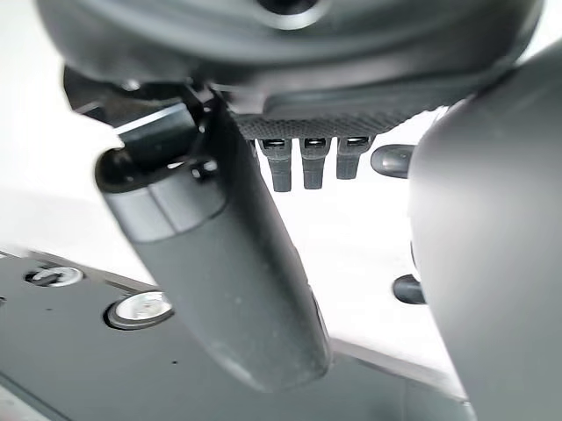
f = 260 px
- Would pixel (257, 384) be more than 60 mm from the camera in this shot?
- Yes
- what depth is pixel (259, 360) at
[mm]
- 79 mm
- Estimate how far from the lens pixel (486, 158) is. [mm]
- 91 mm
- Estimate the true distance between pixel (531, 175) and pixel (486, 158). [mm]
- 14 mm
- If I'm looking through this camera, how far away is pixel (287, 347) in mm?
- 82 mm
